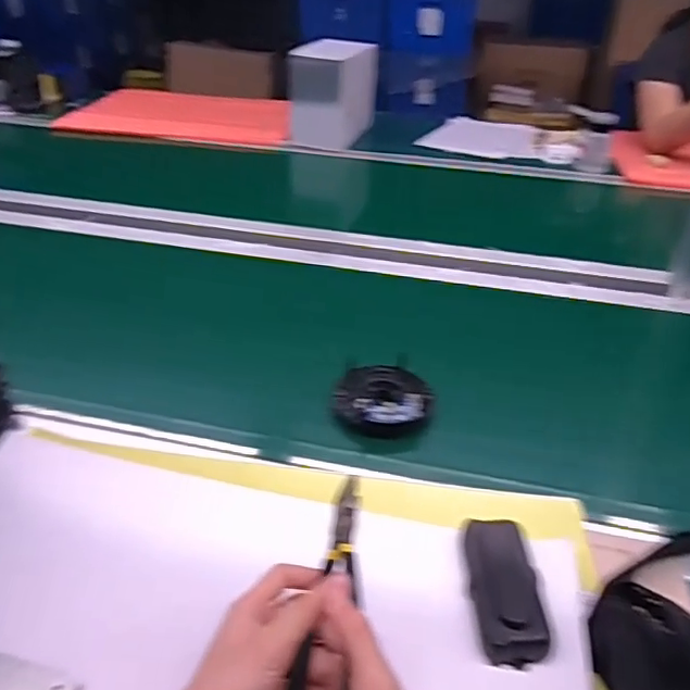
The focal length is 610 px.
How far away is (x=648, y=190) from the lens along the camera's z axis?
130.2 centimetres

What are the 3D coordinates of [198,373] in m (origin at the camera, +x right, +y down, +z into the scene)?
(-0.228, 0.043, 0.942)

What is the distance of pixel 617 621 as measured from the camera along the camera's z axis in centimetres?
40.0

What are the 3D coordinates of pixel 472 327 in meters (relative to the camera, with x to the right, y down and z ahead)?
(0.201, -0.028, 0.955)

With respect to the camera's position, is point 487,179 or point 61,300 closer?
point 61,300

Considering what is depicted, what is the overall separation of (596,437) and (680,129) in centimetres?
84.1

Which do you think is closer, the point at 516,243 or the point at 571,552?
the point at 571,552

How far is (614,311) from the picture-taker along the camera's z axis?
34.48 inches

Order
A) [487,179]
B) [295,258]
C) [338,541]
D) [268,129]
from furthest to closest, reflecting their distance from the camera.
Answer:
1. [268,129]
2. [487,179]
3. [295,258]
4. [338,541]

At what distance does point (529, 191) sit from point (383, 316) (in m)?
0.639

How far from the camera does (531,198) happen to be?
1405 mm

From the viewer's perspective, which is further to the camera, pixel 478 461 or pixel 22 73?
pixel 22 73

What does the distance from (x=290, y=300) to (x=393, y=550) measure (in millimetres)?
547

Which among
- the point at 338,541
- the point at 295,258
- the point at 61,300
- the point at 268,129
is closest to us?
the point at 338,541

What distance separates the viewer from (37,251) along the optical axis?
0.756 metres

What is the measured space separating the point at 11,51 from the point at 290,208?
880mm

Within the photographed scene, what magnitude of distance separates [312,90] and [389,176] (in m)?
0.289

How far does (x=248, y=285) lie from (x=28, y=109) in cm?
113.1

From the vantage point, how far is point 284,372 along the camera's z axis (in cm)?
98.9

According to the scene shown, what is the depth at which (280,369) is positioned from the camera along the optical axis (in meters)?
0.986

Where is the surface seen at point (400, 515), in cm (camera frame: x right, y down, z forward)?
(4.6, 14.0, 50.3)

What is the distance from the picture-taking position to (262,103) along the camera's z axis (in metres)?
1.552

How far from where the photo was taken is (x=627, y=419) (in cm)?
88.4
